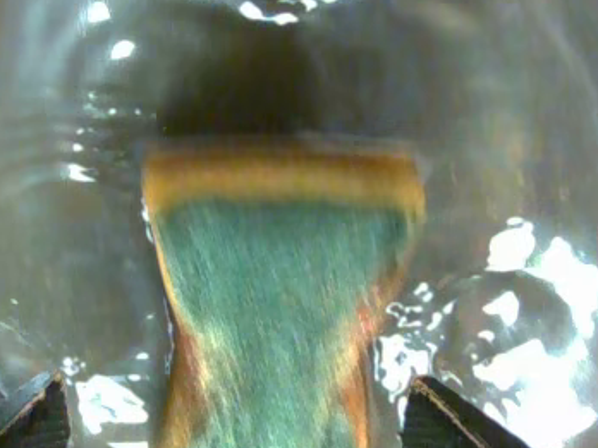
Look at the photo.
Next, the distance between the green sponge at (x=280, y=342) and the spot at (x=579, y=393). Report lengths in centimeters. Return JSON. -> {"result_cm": 8.8}
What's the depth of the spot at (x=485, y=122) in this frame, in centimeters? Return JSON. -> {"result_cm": 12.6}
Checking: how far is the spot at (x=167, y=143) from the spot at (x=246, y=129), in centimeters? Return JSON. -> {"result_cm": 1.8}
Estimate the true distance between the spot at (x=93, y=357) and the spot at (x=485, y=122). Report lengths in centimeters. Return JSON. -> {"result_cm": 10.9}
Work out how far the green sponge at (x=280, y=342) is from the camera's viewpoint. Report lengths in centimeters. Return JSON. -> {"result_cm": 12.3}
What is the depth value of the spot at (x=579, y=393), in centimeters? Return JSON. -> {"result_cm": 15.9}
